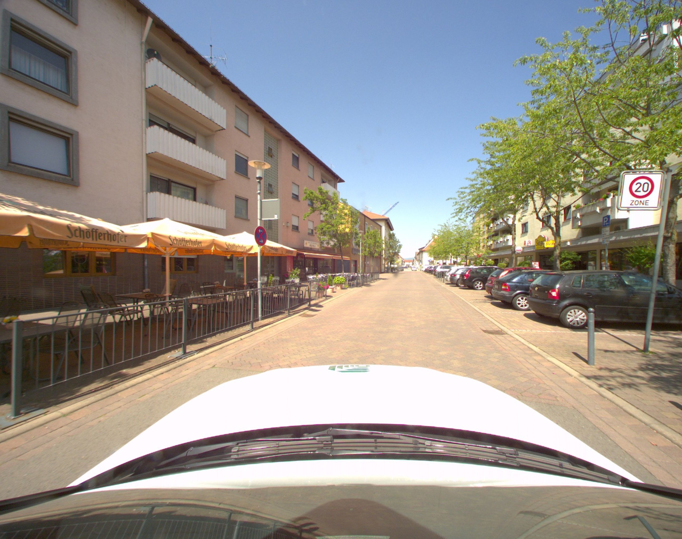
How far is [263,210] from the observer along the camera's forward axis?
763 cm

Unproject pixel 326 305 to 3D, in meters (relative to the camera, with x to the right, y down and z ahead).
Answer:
(-0.80, 1.55, 10.80)

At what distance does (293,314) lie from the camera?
27.9 feet

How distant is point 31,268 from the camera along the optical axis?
26.6ft

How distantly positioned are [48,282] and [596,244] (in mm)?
29014

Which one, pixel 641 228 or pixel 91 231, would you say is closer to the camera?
pixel 91 231

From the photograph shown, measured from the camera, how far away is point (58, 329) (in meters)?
3.49

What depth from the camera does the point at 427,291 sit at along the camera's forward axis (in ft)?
51.0

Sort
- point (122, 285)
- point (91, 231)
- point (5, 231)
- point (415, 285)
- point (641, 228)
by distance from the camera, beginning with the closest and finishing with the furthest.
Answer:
point (5, 231) < point (91, 231) < point (122, 285) < point (641, 228) < point (415, 285)

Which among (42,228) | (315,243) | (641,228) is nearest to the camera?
(42,228)

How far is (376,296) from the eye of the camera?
43.2 ft

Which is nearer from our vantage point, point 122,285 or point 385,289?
point 122,285

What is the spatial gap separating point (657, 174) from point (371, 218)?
170ft

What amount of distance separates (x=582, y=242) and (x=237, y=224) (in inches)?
887

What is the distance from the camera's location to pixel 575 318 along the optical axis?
21.4 feet

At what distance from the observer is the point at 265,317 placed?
7.92m

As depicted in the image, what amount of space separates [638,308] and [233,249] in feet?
33.5

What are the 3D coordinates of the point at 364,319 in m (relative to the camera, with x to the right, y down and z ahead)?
(0.55, 1.51, 7.51)

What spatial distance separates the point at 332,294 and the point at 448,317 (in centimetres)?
717

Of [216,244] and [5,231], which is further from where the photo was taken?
[216,244]

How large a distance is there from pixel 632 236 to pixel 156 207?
74.9ft

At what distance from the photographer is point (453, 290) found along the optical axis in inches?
626

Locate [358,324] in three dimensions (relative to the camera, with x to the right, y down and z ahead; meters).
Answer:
(0.36, 1.56, 7.15)
